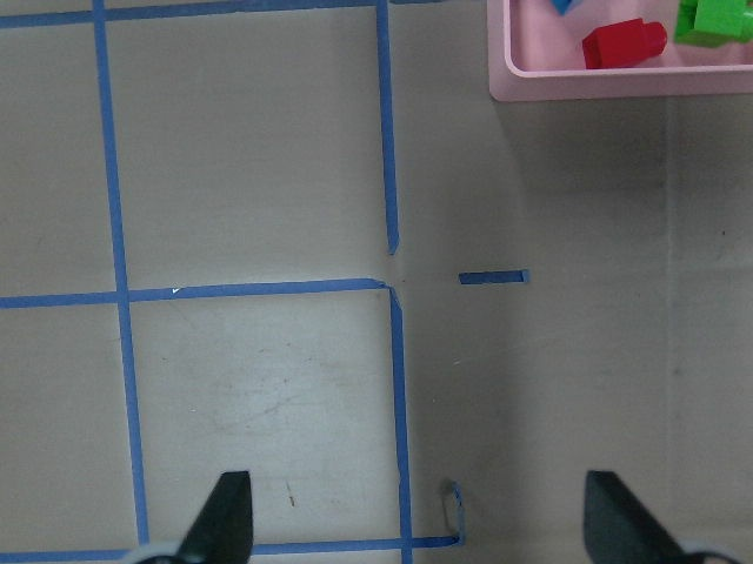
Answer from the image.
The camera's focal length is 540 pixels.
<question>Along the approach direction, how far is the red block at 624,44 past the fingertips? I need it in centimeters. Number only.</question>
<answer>29.3</answer>
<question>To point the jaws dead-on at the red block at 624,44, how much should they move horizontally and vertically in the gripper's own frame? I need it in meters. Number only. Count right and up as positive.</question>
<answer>(0.181, 0.218)</answer>
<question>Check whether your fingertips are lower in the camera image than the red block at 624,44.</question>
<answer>yes</answer>
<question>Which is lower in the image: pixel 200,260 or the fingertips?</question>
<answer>the fingertips</answer>
